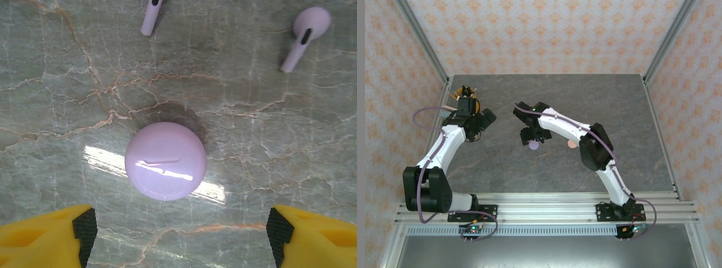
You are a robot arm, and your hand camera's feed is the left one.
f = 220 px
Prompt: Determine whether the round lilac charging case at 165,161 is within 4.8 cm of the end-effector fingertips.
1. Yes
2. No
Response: 1. Yes

